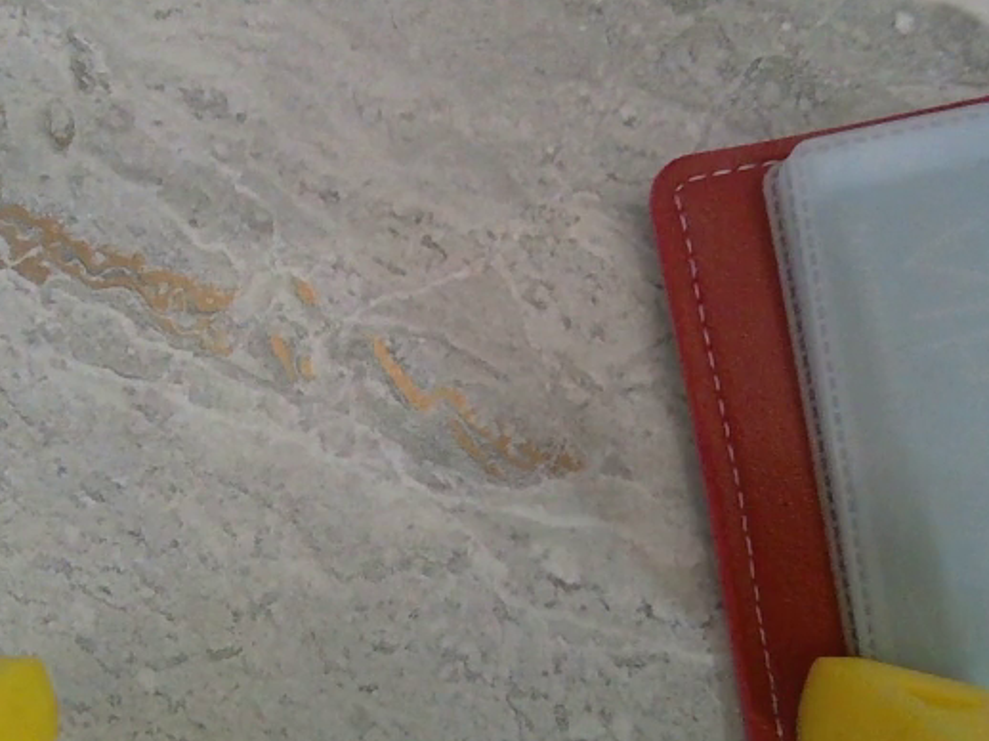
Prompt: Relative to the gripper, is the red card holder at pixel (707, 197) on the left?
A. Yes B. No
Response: B. No

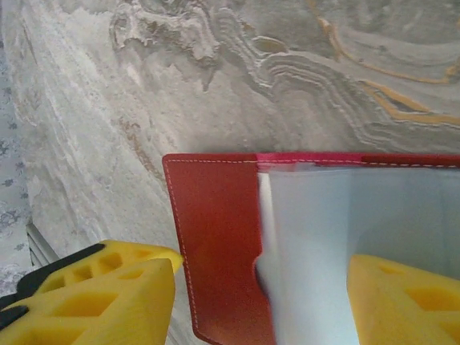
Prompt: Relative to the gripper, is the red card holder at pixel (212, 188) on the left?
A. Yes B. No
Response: A. Yes

